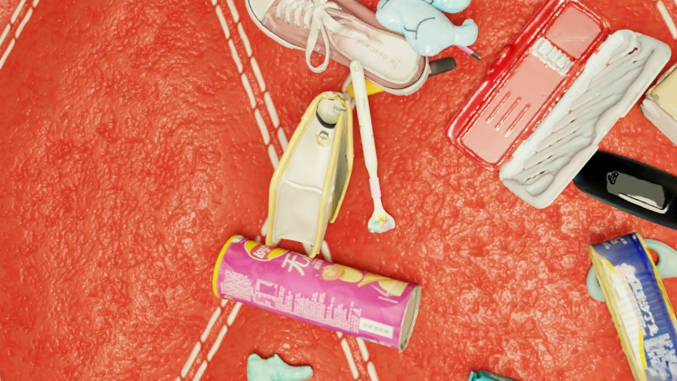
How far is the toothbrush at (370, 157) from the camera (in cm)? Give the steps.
Edge pixels: (361, 63), (382, 233)
Actual size across the line of sight ≈ 17.7 cm
Size in the image = √((382 - 361)² + (233 - 63)²) = 171 px
Focal length ≈ 740 px
Distance from the camera = focal length · actual size / size in the image = 740 · 17.7 / 171 = 76.6 cm
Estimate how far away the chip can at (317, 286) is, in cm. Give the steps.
Edge pixels: (215, 263), (415, 320)
Actual size across the line of sight ≈ 22.0 cm
Size in the image = √((415 - 215)² + (320 - 263)²) = 208 px
Distance from the camera = focal length · actual size / size in the image = 740 · 22.0 / 208 = 78.3 cm
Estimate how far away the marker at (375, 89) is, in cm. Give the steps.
Edge pixels: (344, 91), (456, 64)
Actual size across the line of sight ≈ 12.8 cm
Size in the image = √((456 - 344)² + (91 - 64)²) = 115 px
Distance from the camera = focal length · actual size / size in the image = 740 · 12.8 / 115 = 82.4 cm
